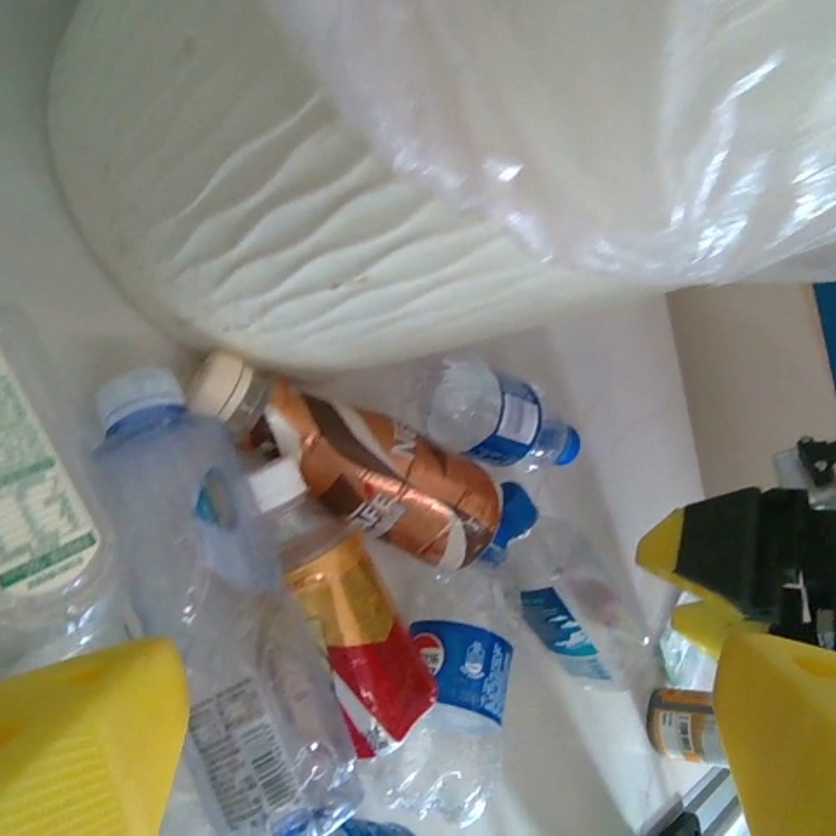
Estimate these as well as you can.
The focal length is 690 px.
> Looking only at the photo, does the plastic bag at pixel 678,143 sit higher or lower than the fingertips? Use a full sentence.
In the photo, the plastic bag at pixel 678,143 appears higher than the fingertips.
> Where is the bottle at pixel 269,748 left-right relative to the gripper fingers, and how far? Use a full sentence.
The lateral move that lines the hand up with the bottle at pixel 269,748 is 2.2 inches to the left.
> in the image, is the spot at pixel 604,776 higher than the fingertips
No.
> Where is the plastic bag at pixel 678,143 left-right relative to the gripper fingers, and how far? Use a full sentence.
The lateral move that lines the hand up with the plastic bag at pixel 678,143 is 1.7 inches to the right.
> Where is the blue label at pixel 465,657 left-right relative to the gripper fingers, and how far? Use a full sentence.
The lateral move that lines the hand up with the blue label at pixel 465,657 is 0.4 inches to the right.
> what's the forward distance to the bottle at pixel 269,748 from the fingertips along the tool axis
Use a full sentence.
The bottle at pixel 269,748 lies ahead of the gripper tips, along the gripper axis, by 3.3 inches.
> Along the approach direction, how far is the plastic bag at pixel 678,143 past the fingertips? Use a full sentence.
The along-axis distance from the fingertips to the plastic bag at pixel 678,143 works out to 2.8 inches.
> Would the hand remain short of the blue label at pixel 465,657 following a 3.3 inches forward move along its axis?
Yes
